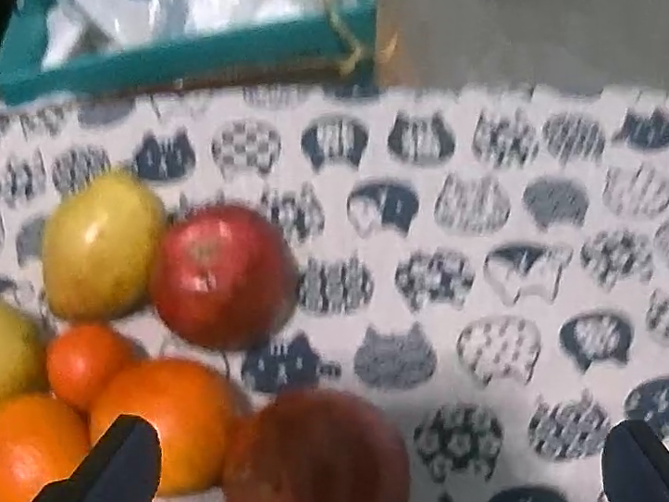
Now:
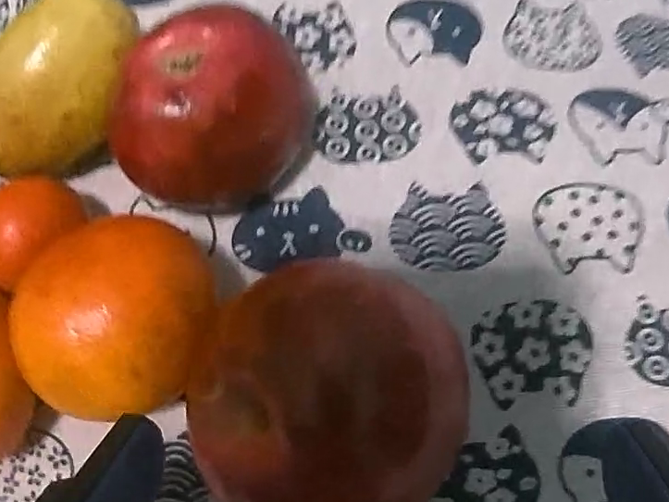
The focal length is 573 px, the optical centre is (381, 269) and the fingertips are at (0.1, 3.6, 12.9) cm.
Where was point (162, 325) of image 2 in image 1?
[207, 433]
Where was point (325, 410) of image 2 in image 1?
[317, 481]
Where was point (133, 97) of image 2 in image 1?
[172, 275]
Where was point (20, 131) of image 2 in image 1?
[82, 289]
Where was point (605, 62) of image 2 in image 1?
[513, 222]
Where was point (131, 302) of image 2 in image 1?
[184, 418]
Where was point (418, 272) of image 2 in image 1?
[375, 392]
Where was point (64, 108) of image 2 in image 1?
[116, 276]
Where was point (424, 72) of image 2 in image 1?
[375, 241]
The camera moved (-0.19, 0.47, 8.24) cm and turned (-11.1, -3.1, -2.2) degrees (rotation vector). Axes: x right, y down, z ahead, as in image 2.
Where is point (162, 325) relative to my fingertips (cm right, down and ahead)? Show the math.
Match in image 1: (207, 433)
Lens distortion: large, but it mostly cancels out here
Corrected for the turn = (207, 433) rotated by (11.1, 3.1, 2.2) degrees = (242, 311)
Shift in x = 242 − 162 = 80 px
Pixels from centre = 242 − 381 = -139 px
Depth = (focal length × move right − pixels from centre × move ahead) / shift = (573 × (-0.19) − (-139) × 8.24) / 80 = (-108.87 − (-1145.36)) / 80 = 1036.49 / 80 = 13.0 cm
Right of the camera ≈ -5.3 cm
Down from the camera ≈ 1.3 cm
From the fingertips = (right, down, depth) − fingertips = (-5.3, 1.3, 13.0) − (0.1, 3.6, 12.9) = (-5.4, -2.3, 0.1) cm
Between the fingers? no
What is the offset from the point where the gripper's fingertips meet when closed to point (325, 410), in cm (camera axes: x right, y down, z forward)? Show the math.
Match in image 1: (317, 481)
Lens distortion: too large to triangulate
Depth ≈ 11.6 cm
Right of the camera = (x − centre x) × depth / focal length = (325 − 381) × 11.6 / 573 = -1.1 cm
Down from the camera = (y − centre y) × depth / focal length = (410 − 269) × 11.6 / 573 = 2.9 cm
From the fingertips = (right, down, depth) − fingertips = (-1.1, 2.9, 11.6) − (0.1, 3.6, 12.9) = (-1.2, -0.7, -1.3) cm
Between the fingers? maybe
